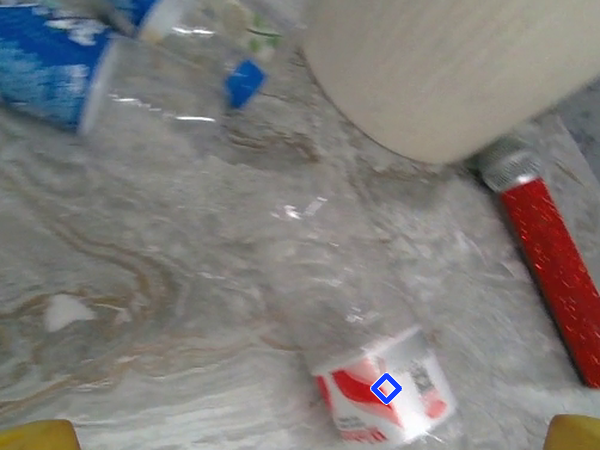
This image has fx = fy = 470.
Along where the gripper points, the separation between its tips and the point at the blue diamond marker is 116 mm.
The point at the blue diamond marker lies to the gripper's right.
